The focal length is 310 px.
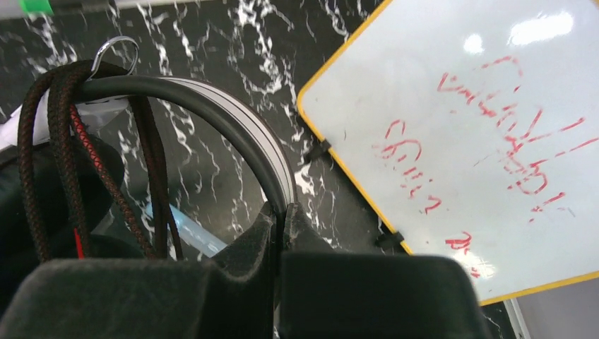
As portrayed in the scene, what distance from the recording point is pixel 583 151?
0.274 metres

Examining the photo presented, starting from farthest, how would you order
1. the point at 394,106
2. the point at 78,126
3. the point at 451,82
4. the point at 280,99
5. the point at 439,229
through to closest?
the point at 280,99, the point at 439,229, the point at 394,106, the point at 451,82, the point at 78,126

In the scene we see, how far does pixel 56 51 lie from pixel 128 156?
16.3cm

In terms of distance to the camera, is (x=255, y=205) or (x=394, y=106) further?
(x=255, y=205)

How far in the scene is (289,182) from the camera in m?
0.137

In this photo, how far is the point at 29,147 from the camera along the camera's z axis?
0.419 feet

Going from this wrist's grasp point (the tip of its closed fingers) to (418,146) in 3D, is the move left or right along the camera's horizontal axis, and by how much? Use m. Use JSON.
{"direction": "right", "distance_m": 0.142}

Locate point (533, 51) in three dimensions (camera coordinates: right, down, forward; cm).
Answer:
(20.7, -10.7, 26.8)

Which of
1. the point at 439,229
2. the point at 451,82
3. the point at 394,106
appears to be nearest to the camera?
the point at 451,82

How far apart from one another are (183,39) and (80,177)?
33.5cm

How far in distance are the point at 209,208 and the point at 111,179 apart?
0.245 m

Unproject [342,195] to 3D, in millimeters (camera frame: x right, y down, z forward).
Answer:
(58, 31, 420)

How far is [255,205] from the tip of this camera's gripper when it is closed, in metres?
0.251

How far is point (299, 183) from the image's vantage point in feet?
1.349

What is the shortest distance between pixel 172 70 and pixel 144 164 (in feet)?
0.431

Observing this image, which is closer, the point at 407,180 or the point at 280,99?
the point at 407,180

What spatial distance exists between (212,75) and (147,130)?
0.276 metres

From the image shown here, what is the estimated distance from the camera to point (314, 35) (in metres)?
0.461

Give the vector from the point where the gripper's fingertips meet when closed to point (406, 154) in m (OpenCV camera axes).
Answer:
(0.132, -0.039, 0.206)

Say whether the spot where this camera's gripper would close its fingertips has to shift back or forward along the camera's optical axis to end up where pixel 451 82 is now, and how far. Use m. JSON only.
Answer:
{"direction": "forward", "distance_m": 0.158}

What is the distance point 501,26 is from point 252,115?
0.873 ft

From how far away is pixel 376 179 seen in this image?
1.261 ft

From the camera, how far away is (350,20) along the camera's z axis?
0.480m

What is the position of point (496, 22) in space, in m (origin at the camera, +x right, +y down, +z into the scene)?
(0.177, -0.135, 0.274)

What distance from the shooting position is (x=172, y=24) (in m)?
0.419

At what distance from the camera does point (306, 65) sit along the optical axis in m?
0.448

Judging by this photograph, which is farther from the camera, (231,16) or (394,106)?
(231,16)
